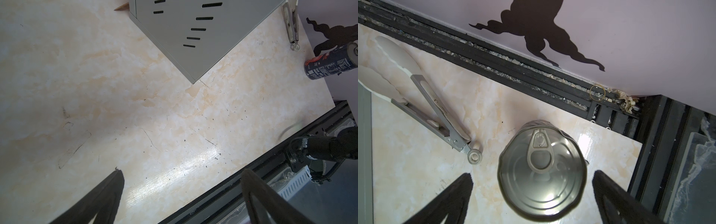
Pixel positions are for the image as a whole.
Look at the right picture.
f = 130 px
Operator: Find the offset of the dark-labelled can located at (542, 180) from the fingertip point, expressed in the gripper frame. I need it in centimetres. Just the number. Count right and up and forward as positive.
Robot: (1.0, -1.2, 0.6)
